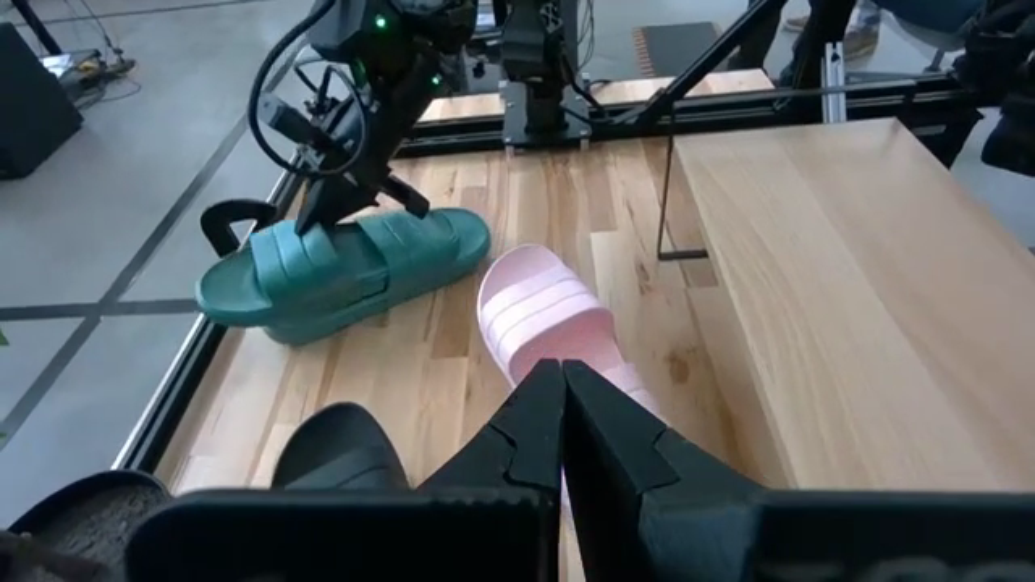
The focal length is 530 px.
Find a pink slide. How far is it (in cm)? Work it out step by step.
Position in the image: (544, 317)
Edges: (504, 373), (611, 320)
Size in the image = sqrt((611 - 504)^2 + (373 - 320)^2) = 119 px
True size: about 9.7 cm
Depth = focal length * true size / size in the image = 530 * 9.7 / 119 = 43.2 cm
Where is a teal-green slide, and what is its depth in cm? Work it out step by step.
Position in the image: (303, 283)
Edges: (209, 318), (467, 210)
Size in the image = sqrt((467 - 209)^2 + (318 - 210)^2) = 280 px
True size: about 28.2 cm
Depth = focal length * true size / size in the image = 530 * 28.2 / 280 = 53.4 cm
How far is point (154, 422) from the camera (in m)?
0.483
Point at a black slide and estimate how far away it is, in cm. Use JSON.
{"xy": [340, 455], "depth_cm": 36.1}
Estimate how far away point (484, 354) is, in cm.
51.9
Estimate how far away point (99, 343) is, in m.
1.910
